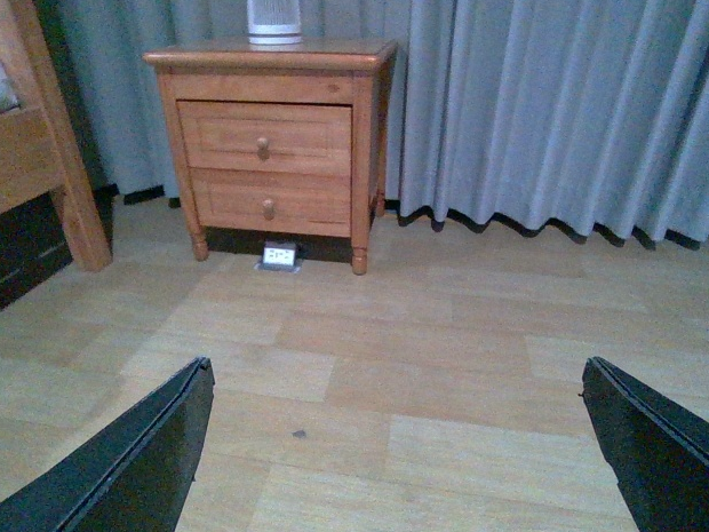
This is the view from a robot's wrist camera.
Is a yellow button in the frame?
No.
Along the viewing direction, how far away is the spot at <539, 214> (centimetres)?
120.9
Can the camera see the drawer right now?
Yes.
